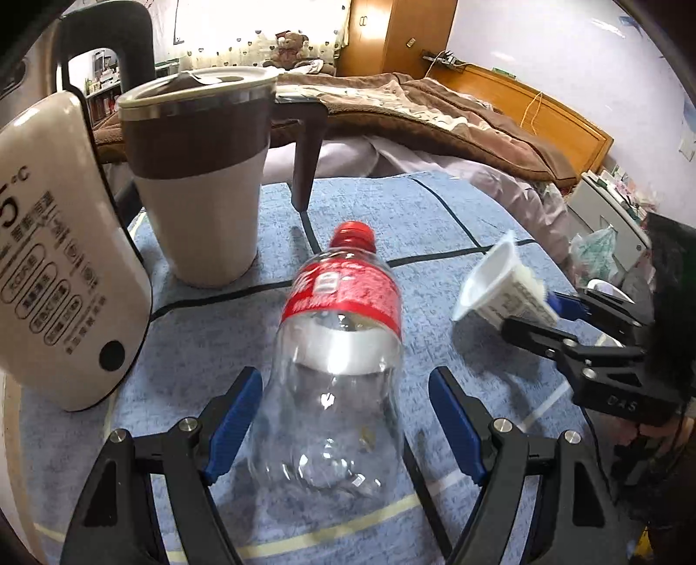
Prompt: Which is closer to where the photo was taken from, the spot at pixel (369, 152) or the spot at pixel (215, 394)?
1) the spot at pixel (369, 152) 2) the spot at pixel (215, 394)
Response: 2) the spot at pixel (215, 394)

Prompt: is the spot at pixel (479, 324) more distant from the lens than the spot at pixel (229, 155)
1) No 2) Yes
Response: 2) Yes

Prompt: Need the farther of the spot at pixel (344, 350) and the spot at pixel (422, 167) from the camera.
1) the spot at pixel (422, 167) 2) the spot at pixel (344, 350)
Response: 1) the spot at pixel (422, 167)

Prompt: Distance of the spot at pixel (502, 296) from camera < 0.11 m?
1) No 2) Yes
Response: 1) No

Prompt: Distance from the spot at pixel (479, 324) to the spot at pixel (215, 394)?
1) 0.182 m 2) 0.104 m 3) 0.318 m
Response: 1) 0.182 m

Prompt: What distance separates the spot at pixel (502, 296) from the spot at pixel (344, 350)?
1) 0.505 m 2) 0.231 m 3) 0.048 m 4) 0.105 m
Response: 4) 0.105 m

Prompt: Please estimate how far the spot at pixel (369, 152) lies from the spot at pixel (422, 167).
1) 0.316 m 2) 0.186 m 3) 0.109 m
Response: 3) 0.109 m

